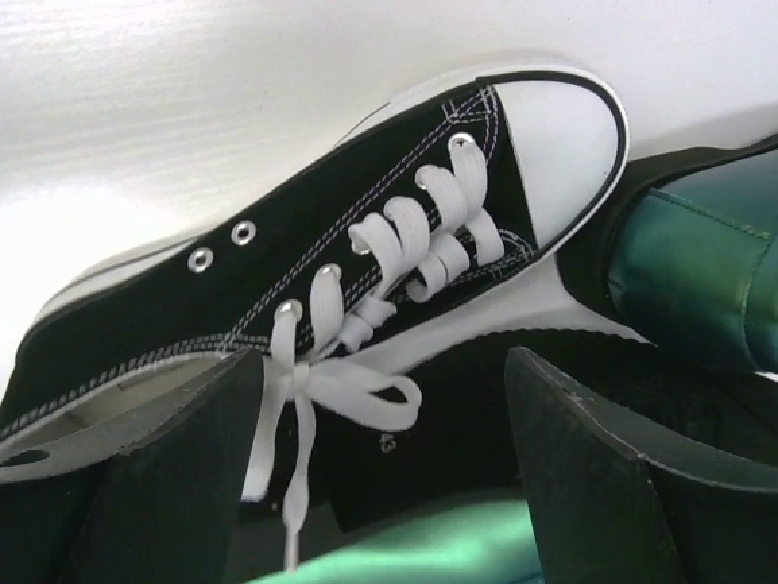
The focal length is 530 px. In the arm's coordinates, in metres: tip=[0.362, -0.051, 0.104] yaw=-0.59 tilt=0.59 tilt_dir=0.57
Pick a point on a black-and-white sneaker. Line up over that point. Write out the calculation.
Black-and-white sneaker: pixel (393, 250)
Where the gripper would land: (367, 340)
Offset right in the picture ~ 0.009 m
Offset up in the picture ~ 0.028 m
Picture right, in the arm's axes = (cos(yaw), sin(yaw)) = (cos(-0.59), sin(-0.59)) = (0.831, -0.556)
Picture up, in the arm's axes = (-sin(yaw), cos(yaw)) = (0.556, 0.831)
Move = offset right * picture right + offset up * picture up = 0.009 * (0.831, -0.556) + 0.028 * (0.556, 0.831) = (0.023, 0.018) m
New position = tip + move = (0.362, -0.051) + (0.023, 0.018) = (0.385, -0.033) m
Length of the move = sqrt(0.023**2 + 0.018**2) = 0.029 m
Lined up before the move (within 0.02 m)? 0.029 >= 0.02, so no
